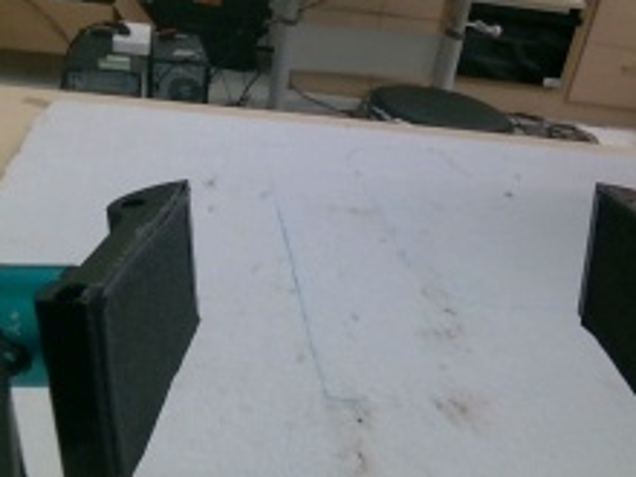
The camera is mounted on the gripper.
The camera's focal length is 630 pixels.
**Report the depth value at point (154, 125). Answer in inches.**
16.6 inches.

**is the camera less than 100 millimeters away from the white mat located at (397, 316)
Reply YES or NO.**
NO.

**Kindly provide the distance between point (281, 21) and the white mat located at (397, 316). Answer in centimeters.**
179.6 centimeters.

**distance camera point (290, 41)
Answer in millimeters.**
1912 millimeters.

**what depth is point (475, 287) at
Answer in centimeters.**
29.9 centimeters.

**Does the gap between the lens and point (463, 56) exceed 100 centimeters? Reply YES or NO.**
YES.

